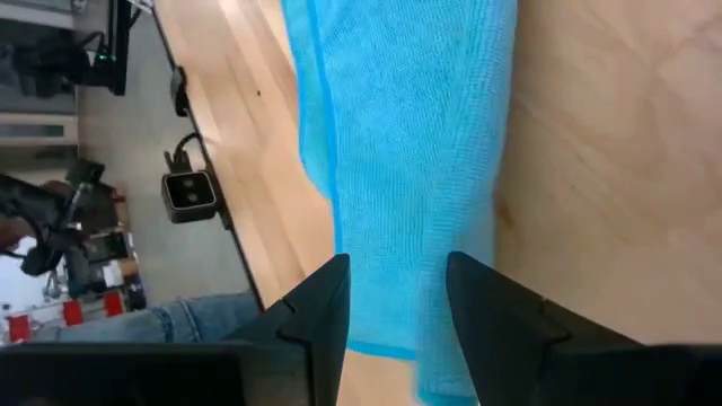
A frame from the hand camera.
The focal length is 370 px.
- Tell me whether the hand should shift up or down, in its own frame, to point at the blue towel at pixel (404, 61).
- Up.
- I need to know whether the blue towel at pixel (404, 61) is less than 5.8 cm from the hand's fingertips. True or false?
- False.
